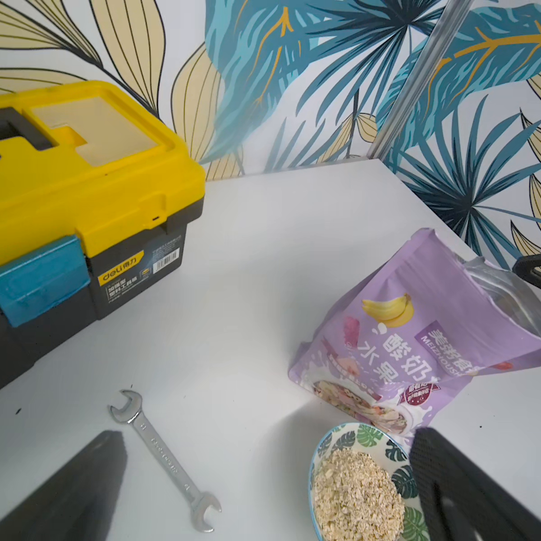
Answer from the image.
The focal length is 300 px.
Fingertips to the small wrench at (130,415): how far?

Approximately 0.270 meters

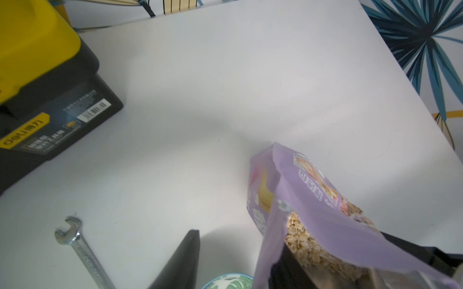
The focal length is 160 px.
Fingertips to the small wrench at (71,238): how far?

Approximately 0.268 meters

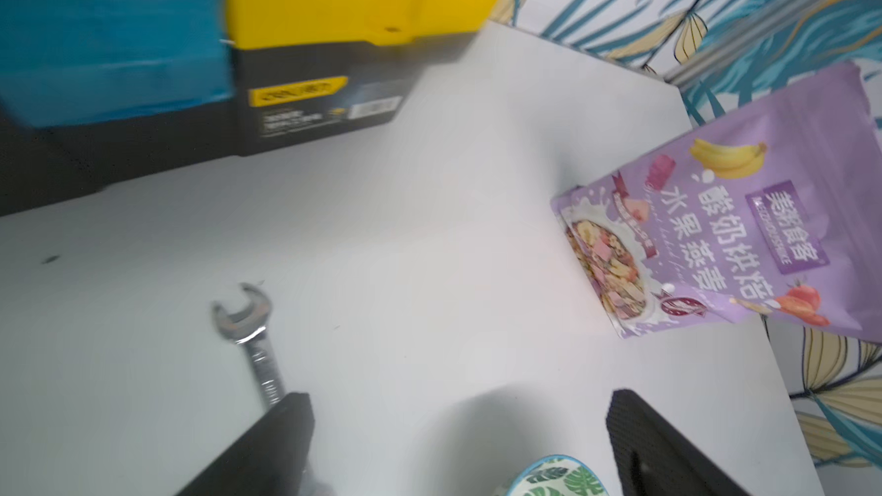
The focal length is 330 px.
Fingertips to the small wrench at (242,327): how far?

Approximately 0.176 meters

